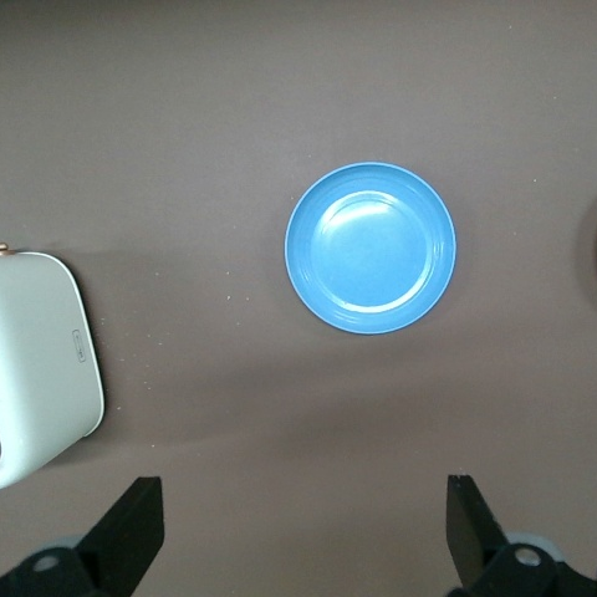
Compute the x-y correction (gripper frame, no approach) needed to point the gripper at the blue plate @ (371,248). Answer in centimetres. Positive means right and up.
5.0, 9.2
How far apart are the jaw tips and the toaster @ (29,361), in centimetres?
41.2
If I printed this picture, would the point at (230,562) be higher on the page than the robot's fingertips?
no
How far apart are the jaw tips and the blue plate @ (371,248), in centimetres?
43.2
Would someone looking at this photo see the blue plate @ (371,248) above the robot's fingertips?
yes
